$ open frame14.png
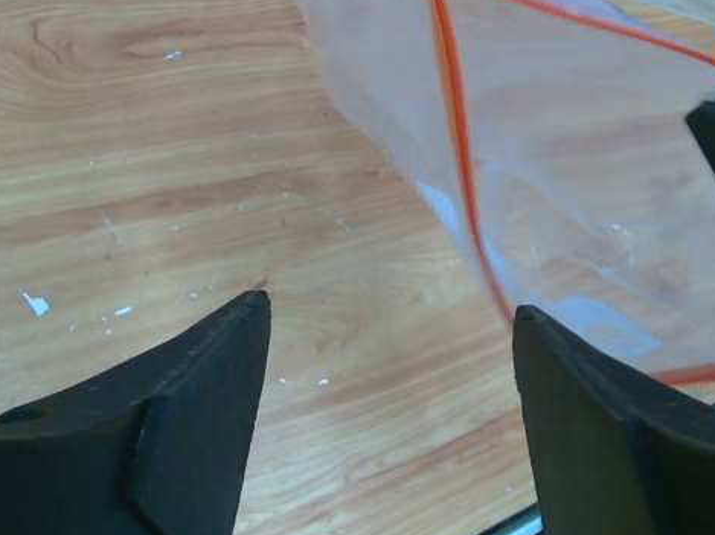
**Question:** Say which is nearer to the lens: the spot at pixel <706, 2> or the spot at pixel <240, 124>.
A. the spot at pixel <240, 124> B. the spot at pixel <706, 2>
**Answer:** A.

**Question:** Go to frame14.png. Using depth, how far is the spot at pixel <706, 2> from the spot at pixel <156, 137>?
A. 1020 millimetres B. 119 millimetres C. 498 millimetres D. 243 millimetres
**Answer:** C.

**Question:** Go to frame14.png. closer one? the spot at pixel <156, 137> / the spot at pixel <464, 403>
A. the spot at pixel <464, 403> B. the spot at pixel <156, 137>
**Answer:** B.

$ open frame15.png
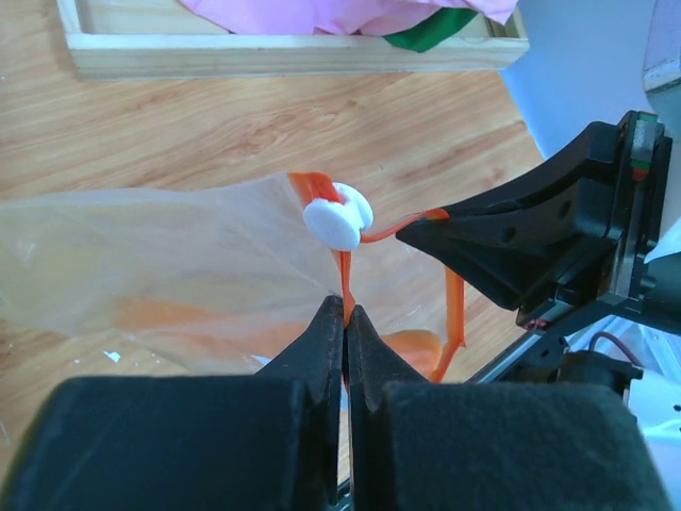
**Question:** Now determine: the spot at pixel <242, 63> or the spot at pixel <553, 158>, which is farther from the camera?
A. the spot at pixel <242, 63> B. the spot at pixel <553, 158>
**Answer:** A.

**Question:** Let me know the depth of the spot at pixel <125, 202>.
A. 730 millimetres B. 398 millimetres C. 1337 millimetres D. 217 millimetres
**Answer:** B.

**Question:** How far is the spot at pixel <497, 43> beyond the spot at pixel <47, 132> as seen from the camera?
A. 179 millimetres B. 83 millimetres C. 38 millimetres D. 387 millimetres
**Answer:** A.

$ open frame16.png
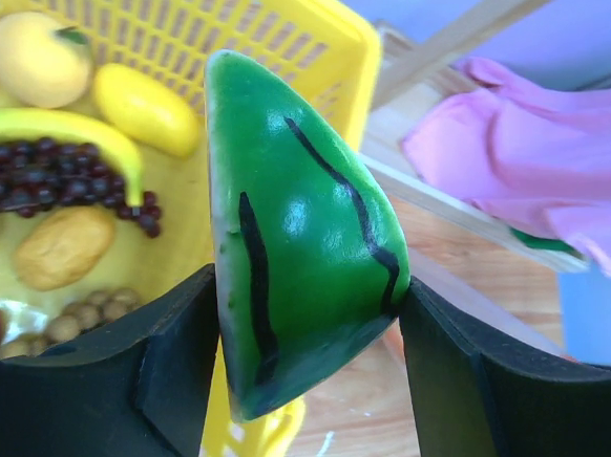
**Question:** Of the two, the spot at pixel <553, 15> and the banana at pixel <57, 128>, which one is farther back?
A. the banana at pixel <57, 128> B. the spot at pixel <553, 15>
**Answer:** B.

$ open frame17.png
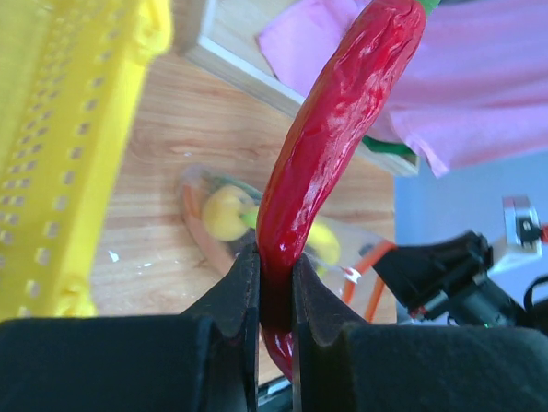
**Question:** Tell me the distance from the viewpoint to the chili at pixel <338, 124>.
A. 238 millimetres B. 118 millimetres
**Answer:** B.

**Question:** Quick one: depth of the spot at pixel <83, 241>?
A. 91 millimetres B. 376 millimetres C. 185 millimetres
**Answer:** C.

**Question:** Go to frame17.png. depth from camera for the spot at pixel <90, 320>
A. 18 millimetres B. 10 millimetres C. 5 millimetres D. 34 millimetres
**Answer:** D.

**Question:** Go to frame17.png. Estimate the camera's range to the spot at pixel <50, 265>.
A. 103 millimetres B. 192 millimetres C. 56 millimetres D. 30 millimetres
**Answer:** B.

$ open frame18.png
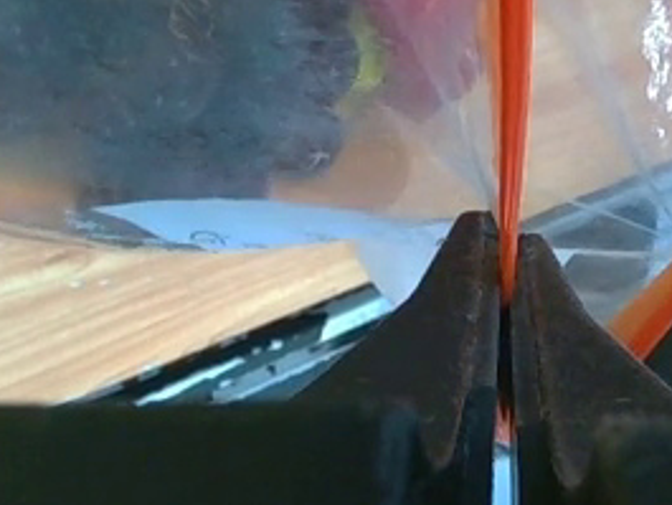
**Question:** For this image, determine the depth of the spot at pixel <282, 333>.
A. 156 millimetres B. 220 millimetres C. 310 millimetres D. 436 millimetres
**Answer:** D.

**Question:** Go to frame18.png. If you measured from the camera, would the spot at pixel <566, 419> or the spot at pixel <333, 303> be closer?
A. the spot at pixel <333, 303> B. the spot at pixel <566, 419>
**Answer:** B.

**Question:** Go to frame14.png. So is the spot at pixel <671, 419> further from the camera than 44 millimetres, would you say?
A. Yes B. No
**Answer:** A.

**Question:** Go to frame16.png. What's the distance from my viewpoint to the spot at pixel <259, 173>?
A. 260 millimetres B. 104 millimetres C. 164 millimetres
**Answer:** B.

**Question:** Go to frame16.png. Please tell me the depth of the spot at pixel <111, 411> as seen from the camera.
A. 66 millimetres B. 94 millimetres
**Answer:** A.

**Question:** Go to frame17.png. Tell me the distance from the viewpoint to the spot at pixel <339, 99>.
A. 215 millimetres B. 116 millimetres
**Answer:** B.

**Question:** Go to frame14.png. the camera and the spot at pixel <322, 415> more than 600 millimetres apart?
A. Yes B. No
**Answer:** B.

